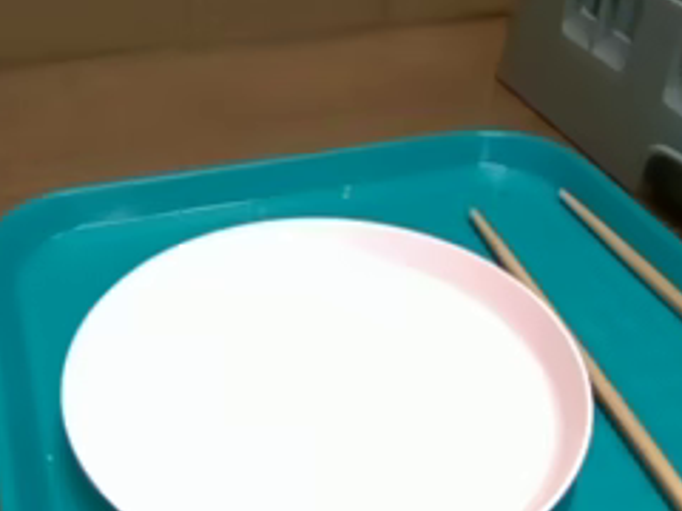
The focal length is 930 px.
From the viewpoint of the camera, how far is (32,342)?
1.209ft

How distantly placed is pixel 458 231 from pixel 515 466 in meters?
0.154

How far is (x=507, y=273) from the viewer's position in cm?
42.3

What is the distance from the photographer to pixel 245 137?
522 millimetres

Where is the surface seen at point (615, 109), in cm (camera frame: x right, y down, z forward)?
(14.8, -7.9, 49.9)

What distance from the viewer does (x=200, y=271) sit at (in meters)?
0.384

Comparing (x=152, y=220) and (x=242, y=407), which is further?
(x=152, y=220)

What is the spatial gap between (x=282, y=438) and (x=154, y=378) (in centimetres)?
5.4

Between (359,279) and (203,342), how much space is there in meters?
0.076

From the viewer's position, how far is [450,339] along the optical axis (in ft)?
1.228

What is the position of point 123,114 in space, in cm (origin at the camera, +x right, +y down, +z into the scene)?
(-12.8, -8.3, 53.7)

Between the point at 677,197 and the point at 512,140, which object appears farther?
the point at 512,140

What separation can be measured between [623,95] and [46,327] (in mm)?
317

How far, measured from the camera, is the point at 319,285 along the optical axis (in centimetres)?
39.4

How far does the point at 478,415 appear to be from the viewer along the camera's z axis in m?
0.342

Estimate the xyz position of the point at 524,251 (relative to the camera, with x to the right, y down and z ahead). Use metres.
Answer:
(0.086, -0.002, 0.439)

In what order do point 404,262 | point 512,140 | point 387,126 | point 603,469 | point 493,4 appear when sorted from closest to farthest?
1. point 603,469
2. point 404,262
3. point 512,140
4. point 387,126
5. point 493,4

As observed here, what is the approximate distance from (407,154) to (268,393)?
18.6 cm

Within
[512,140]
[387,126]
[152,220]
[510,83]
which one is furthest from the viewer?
[510,83]

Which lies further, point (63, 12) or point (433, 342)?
point (63, 12)

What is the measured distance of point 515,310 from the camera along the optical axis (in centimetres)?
37.4

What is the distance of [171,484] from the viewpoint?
1.009 ft

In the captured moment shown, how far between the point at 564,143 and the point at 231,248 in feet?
0.769
